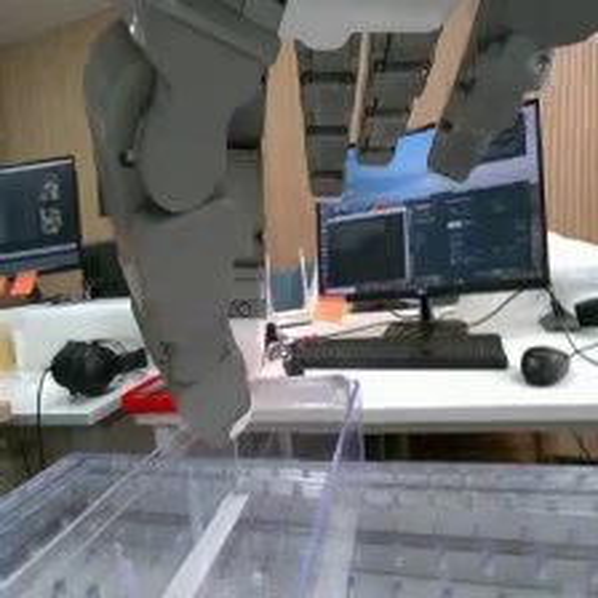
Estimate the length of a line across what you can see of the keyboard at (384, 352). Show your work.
Physical size ≈ 44.1 cm
Opposite edges: (292, 352), (503, 352)
Size in the image = 503 − 292 = 211 px
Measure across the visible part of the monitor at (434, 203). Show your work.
Physical size ≈ 53.3 cm
Opposite edges: (317, 213), (543, 194)
Size in the image = √((543 − 317)² + (213 − 194)²) = 227 px
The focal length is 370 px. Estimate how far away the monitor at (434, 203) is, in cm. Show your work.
Depth = focal length × physical size ÷ size in the image = 370 × 53.3 ÷ 227 = 86.9 cm
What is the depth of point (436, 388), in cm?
61.1
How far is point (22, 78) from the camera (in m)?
3.352
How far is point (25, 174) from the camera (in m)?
1.363
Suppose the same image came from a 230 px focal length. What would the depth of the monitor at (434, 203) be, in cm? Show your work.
Depth = focal length × physical size ÷ size in the image = 230 × 53.3 ÷ 227 = 54.0 cm
